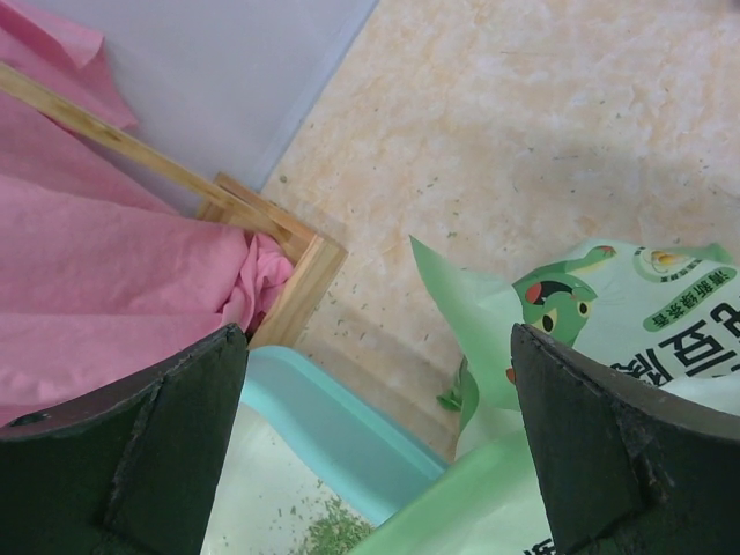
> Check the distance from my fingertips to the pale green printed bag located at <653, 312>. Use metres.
0.205 m
